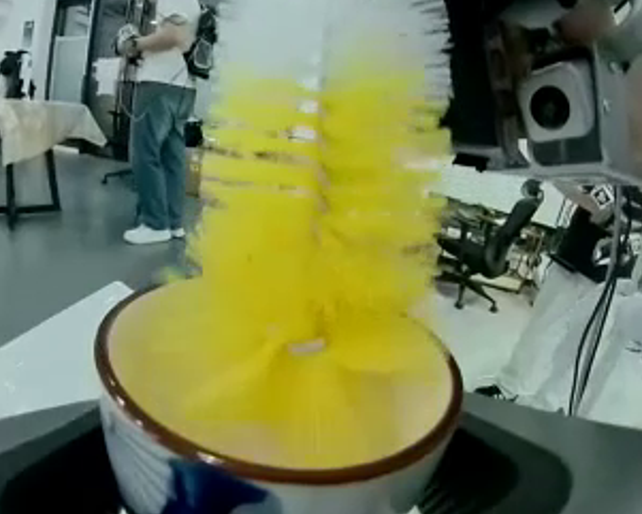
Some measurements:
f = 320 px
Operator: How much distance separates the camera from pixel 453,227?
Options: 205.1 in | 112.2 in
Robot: 112.2 in
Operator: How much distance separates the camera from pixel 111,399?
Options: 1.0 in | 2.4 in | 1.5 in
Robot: 2.4 in
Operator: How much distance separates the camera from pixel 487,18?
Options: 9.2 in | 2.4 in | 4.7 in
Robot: 4.7 in
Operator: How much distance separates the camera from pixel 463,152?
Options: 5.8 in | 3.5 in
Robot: 5.8 in
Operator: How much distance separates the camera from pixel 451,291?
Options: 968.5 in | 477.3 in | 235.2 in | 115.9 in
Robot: 115.9 in
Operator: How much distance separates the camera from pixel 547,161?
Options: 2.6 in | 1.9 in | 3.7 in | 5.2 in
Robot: 5.2 in
